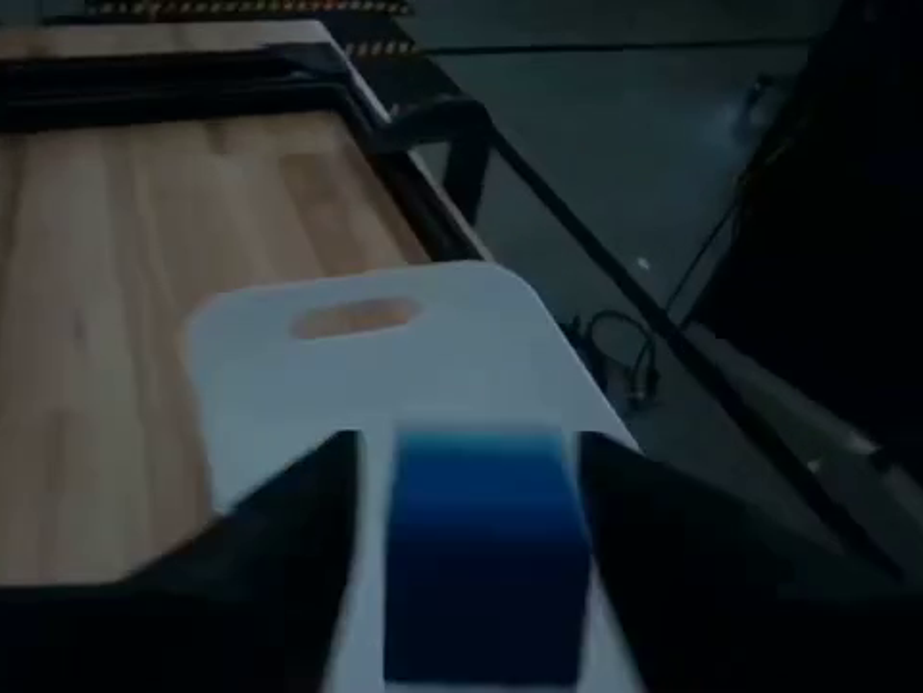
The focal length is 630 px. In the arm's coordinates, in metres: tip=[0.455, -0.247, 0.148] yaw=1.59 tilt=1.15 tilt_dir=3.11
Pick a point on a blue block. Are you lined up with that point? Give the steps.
Blue block: at (487, 555)
Going straight down, the gripper lands at: (473, 456)
Offset right in the image ≈ -0.001 m
Offset up in the image ≈ -0.025 m
Image right, in the arm's axes = (cos(yaw), sin(yaw)) = (cos(1.59), sin(1.59)) = (-0.019, 1.000)
Image up, in the arm's axes = (-sin(yaw), cos(yaw)) = (-1.000, -0.019)
Move = offset right · image right + offset up · image up = -0.001 · (-0.019, 1.000) + (-0.025) · (-1.000, -0.019) = (0.025, -0.001) m
New position = tip + move = (0.455, -0.247) + (0.025, -0.001) = (0.480, -0.248) m
Length of the move = √(0.025² + (-0.001)²) = 0.025 m
Lined up (within 0.02 m)? 0.025 ≥ 0.02, so no
